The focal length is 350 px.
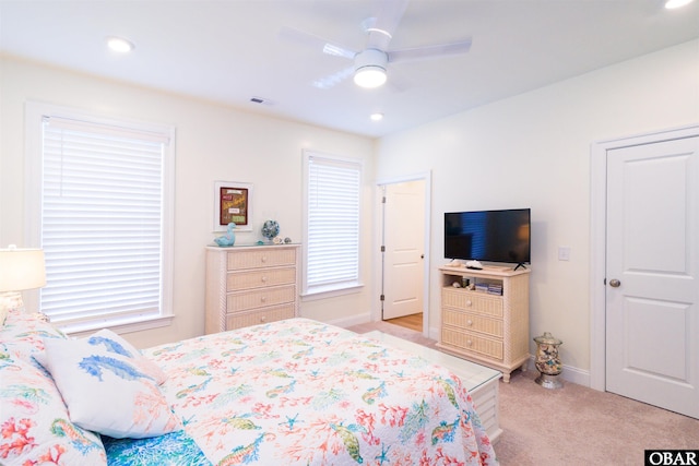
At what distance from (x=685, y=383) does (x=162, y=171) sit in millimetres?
4626

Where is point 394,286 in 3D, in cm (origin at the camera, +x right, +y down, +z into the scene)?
(68, 80, 523)

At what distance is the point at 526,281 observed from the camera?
10.9 feet

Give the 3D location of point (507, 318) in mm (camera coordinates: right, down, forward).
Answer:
(1397, 754, 3080)

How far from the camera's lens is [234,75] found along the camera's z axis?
117 inches

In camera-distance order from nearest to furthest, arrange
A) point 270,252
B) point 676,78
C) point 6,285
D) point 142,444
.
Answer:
point 142,444 → point 6,285 → point 676,78 → point 270,252

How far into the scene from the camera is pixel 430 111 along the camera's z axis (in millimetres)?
3879

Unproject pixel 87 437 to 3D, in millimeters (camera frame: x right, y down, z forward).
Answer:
(-742, 579, 986)

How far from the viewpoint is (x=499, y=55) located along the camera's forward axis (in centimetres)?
261

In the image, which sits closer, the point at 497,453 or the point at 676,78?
the point at 497,453

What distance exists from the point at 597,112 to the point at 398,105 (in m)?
1.77

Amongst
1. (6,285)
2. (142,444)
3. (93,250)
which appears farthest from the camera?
(93,250)

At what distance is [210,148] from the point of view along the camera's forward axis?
3.64m

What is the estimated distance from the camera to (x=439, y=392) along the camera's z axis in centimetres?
155

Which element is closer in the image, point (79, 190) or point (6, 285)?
point (6, 285)

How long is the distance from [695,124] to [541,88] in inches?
46.7

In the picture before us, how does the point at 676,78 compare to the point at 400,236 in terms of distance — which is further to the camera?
the point at 400,236

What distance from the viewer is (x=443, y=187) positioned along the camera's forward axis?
413 centimetres

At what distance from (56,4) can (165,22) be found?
57 cm

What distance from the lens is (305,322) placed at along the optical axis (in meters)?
2.55

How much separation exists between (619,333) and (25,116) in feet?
16.4

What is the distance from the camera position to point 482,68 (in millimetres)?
2818

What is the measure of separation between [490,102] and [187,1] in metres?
2.89
